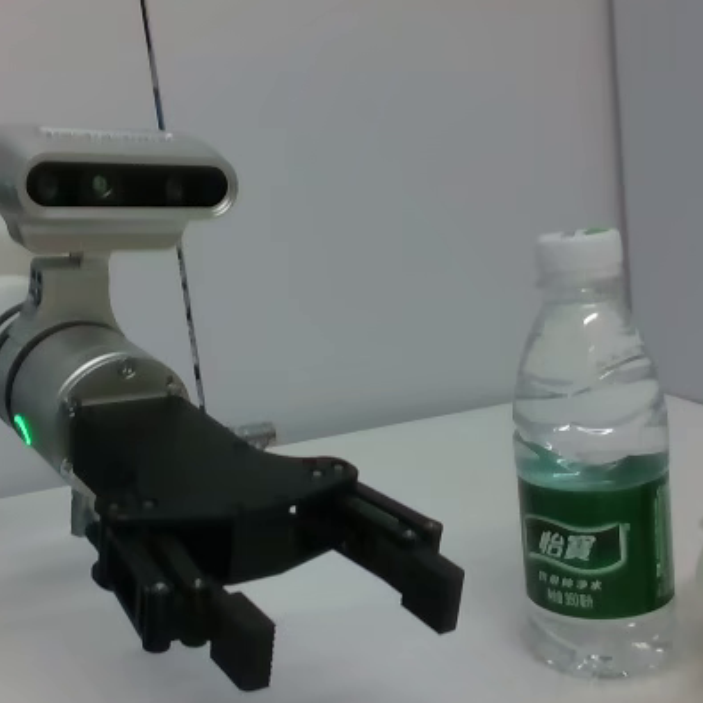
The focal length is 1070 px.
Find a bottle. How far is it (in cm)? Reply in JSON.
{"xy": [591, 415], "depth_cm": 41.0}
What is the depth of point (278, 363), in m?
0.841
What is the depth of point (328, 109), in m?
0.813
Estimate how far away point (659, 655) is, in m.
0.431
